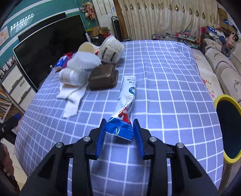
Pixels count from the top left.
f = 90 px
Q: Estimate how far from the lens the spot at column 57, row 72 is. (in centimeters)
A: Approx. 36.0 cm
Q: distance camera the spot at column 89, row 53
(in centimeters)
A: Approx. 17.6 cm
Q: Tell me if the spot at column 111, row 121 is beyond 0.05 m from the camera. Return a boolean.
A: True
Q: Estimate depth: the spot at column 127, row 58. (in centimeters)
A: Approx. 27.3 cm
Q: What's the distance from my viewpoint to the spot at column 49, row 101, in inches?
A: Approx. 9.0 in
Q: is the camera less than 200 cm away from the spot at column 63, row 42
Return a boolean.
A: True
